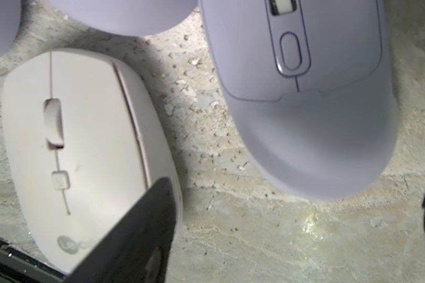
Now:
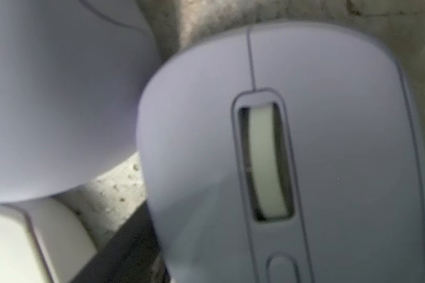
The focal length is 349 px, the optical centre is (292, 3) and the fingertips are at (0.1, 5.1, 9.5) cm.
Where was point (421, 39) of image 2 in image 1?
out of view
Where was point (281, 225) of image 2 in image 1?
[288, 15]
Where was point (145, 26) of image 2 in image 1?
out of view
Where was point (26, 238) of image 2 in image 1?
[114, 75]
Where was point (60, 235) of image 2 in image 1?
[134, 85]
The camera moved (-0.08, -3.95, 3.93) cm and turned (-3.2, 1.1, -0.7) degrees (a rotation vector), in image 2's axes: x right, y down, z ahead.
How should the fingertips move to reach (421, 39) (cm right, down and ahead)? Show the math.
Match in image 1: out of view, so can't triangulate
Depth: about 8.3 cm
Right of the camera = (x - centre x) * depth / focal length = (421 - 292) * 8.3 / 349 = 3.1 cm
Down from the camera = (y - centre y) * depth / focal length = (39 - 3) * 8.3 / 349 = 0.9 cm
From the fingertips = (right, down, depth) - fingertips = (3.1, 0.9, 8.3) - (0.1, 5.1, 9.5) = (3.0, -4.2, -1.2) cm
Between the fingers? no
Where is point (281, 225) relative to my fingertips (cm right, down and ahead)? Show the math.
Match in image 1: (288, 15)
Lens distortion: small
With the camera's turn undone = (288, 15) rotated by (3.2, -1.1, 0.7) degrees = (281, -5)
Disparity in y = -5 - 225 = -230 px
Pixels from centre = -5 - 3 = -8 px
Depth = (focal length * move down - pixels from centre * move ahead) / disparity = (349 * (-3.95) - (-8) * 3.93) / (-230) = (-1378.55 - (-31.44)) / (-230) = -1347.11 / (-230) = 5.9 cm
Right of the camera: about -0.2 cm
Down from the camera: about 3.5 cm
From the fingertips = (right, down, depth) - fingertips = (-0.2, 3.5, 5.9) - (0.1, 5.1, 9.5) = (-0.3, -1.6, -3.6) cm
Between the fingers? no
